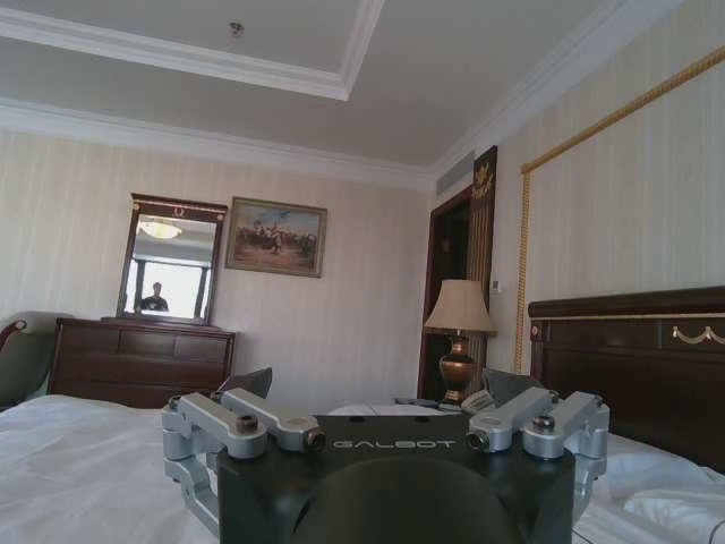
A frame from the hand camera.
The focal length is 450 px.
the painting physical width ... 0.78 m.
farther target (the painting, the dark dresser) ... The painting.
